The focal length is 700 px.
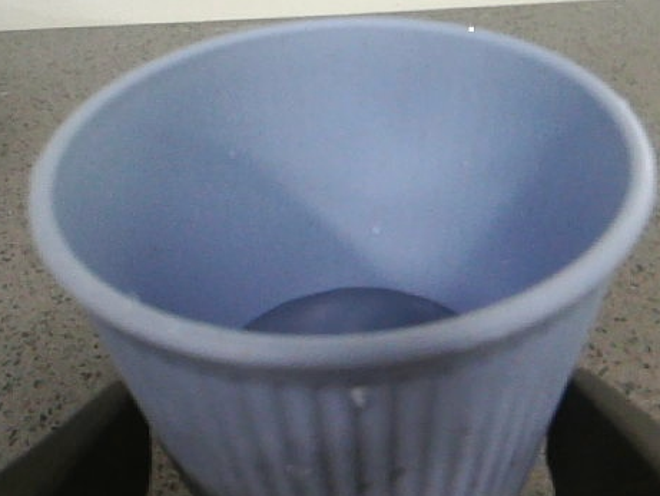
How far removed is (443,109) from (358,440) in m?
0.060

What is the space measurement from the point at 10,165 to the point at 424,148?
0.230 metres

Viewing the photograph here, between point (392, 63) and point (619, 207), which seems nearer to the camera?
point (619, 207)

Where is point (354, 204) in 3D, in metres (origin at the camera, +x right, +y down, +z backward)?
(0.004, -0.008, -0.126)

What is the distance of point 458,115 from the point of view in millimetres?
109

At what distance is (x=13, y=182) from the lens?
11.16 inches

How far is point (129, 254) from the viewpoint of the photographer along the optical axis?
0.321 ft

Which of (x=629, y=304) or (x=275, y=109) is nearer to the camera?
(x=275, y=109)

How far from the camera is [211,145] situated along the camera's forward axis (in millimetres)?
110

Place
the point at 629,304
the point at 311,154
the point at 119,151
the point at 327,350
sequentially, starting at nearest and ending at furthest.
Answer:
the point at 327,350 < the point at 119,151 < the point at 311,154 < the point at 629,304

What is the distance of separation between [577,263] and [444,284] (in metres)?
0.060

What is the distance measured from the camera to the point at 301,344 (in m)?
0.061

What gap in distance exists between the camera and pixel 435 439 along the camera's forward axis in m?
0.071

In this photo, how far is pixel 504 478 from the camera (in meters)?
0.086

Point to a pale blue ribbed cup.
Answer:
[351,324]

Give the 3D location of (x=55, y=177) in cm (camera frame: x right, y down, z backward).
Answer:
(-3.2, -0.8, -8.3)

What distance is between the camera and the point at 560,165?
9.5 centimetres
